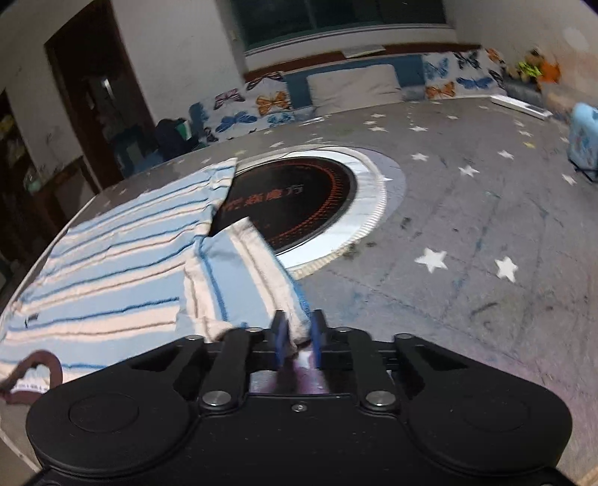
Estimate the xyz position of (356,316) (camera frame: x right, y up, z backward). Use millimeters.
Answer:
(37, -44, -179)

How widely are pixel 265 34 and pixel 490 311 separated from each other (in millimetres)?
2831

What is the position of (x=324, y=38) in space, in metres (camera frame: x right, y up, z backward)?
(0.222, 1.967, -2.057)

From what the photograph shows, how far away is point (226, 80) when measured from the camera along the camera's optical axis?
5.745 feet

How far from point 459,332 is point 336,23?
9.340 ft

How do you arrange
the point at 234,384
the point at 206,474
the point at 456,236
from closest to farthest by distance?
1. the point at 206,474
2. the point at 234,384
3. the point at 456,236

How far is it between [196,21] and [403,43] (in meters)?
1.829

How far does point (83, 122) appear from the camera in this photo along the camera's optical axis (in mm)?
1835

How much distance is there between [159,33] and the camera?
1474mm

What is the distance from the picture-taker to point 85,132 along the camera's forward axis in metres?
1.874

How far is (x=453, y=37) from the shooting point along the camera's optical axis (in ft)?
6.127

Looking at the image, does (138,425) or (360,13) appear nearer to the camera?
(138,425)

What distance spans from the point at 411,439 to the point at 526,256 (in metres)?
0.209

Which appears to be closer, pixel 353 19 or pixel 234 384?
pixel 234 384

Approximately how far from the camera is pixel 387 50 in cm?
197.2

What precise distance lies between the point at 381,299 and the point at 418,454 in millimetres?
151

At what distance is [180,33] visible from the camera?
4.935 feet

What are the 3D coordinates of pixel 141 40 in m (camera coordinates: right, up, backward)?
(-1.277, 1.674, -1.488)

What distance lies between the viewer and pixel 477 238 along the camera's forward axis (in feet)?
0.670

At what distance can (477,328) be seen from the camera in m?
0.144

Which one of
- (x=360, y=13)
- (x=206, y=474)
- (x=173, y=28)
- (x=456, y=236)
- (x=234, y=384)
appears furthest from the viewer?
(x=360, y=13)

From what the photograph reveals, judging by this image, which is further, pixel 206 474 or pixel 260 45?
pixel 260 45

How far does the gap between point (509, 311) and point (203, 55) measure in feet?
7.465
